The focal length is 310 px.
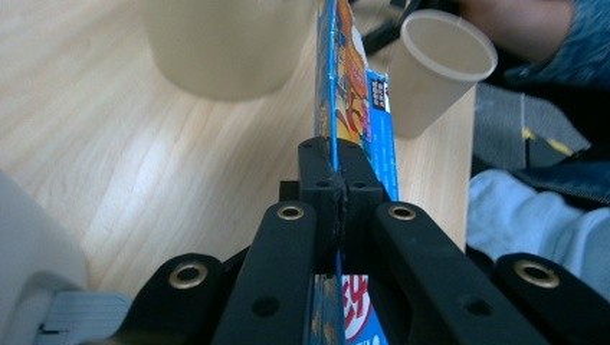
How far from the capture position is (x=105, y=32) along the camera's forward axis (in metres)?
0.287

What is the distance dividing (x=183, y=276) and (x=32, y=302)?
115mm

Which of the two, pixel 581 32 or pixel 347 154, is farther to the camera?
pixel 581 32

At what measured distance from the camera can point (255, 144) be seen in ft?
0.829

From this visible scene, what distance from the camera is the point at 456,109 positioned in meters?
0.327

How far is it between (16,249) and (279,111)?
0.664 feet

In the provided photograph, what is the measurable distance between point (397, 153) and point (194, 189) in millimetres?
174

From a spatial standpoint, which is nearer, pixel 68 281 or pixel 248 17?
pixel 68 281

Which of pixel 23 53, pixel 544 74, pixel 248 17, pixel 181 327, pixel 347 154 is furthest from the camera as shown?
pixel 544 74

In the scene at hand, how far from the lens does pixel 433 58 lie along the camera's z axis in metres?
0.269

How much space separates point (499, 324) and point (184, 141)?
0.233m

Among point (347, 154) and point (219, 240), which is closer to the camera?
point (347, 154)

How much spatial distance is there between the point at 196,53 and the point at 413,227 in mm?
210

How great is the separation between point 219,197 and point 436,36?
0.218 metres

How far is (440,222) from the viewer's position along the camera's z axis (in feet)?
0.816

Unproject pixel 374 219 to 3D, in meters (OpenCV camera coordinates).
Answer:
(0.018, 0.012, 0.079)

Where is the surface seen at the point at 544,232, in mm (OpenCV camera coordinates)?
(239, 60, 306)

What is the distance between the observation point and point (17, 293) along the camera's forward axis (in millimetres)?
115

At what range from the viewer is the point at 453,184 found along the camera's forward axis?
27.2cm

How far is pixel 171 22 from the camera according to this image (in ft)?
0.678

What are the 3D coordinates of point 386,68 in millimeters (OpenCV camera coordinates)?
(90, -113, 337)

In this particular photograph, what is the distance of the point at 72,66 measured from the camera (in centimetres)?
25.8

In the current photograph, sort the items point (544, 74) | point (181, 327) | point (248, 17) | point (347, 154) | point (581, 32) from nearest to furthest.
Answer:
1. point (181, 327)
2. point (347, 154)
3. point (248, 17)
4. point (581, 32)
5. point (544, 74)
